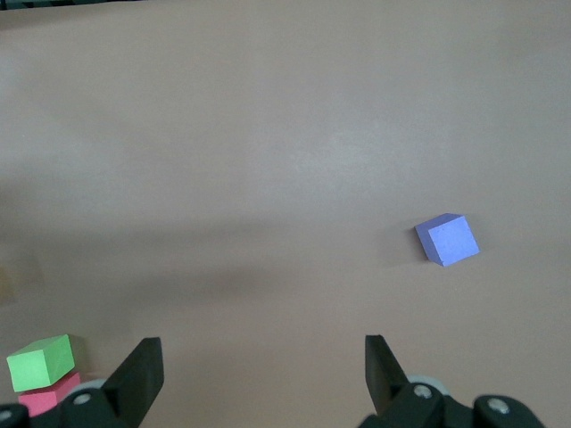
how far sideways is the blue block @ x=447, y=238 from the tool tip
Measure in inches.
9.8 right
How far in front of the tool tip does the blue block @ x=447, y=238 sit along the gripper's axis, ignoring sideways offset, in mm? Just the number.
341
